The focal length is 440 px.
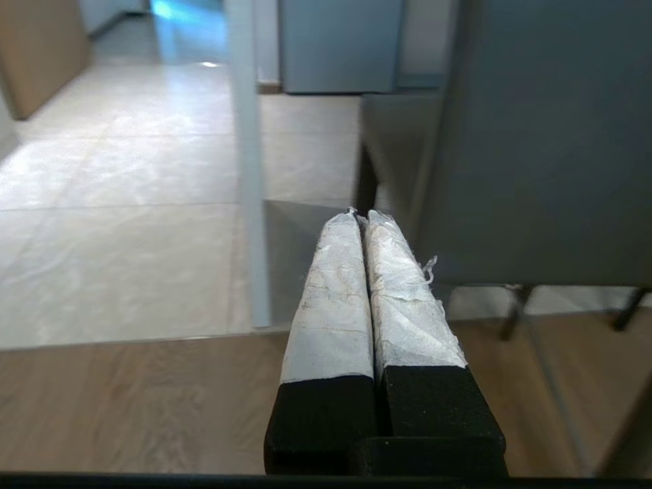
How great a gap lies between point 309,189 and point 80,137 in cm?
111.3

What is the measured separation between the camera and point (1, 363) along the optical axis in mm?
961

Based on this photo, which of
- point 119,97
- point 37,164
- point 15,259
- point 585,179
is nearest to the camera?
point 585,179

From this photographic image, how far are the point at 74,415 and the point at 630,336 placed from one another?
1.30 m

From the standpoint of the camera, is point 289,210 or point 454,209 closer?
point 454,209

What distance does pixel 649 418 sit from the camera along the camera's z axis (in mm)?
569

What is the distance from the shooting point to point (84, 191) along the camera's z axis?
1.57 metres

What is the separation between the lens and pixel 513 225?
1.209 feet

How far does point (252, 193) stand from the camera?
2.786 feet

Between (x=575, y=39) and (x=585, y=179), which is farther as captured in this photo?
(x=585, y=179)

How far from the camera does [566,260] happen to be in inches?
15.49

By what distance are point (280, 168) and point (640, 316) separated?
50.26 inches

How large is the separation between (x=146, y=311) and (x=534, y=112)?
102.7 cm

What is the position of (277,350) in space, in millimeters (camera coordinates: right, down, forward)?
(-114, 248, 1026)

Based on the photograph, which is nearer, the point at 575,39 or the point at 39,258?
the point at 575,39

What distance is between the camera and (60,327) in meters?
1.05

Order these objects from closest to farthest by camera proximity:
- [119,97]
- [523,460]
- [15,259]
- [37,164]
[523,460]
[15,259]
[37,164]
[119,97]

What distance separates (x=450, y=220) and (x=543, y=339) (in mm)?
889

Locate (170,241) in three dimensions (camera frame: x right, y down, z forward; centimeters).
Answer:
(-47.7, -0.8, 134.5)

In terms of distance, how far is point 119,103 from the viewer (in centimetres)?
231.4

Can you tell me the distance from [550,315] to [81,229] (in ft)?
4.58

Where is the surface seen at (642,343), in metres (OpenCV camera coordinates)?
(0.788, 0.248, 1.099)

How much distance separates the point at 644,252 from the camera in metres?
0.39
